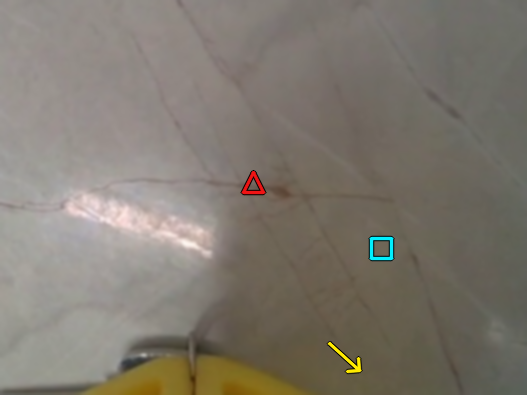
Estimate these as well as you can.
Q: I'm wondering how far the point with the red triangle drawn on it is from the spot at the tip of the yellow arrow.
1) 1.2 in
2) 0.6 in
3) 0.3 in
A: 1
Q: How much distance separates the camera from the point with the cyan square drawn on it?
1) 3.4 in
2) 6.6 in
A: 1
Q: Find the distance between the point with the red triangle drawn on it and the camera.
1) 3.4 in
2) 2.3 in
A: 1
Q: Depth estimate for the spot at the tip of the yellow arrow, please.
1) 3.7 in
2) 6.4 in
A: 1
